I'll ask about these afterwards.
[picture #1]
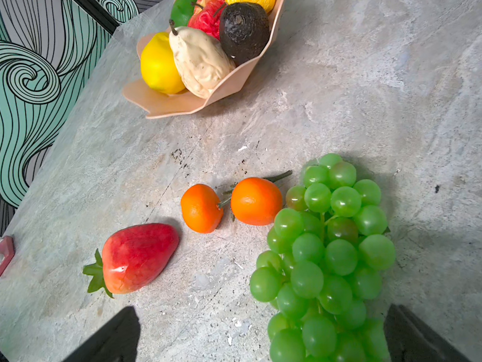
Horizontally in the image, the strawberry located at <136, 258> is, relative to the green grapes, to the left.
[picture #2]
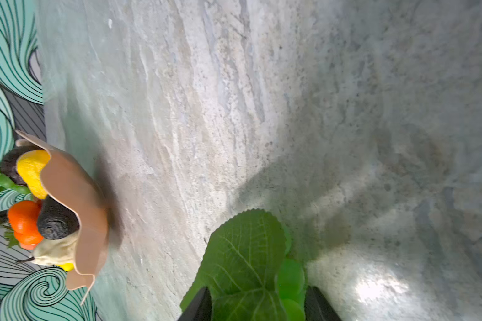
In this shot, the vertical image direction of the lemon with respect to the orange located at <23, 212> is up.
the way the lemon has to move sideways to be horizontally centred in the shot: right.
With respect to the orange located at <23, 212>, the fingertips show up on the right side of the frame.
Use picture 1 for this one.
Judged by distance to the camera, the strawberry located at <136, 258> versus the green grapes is farther.
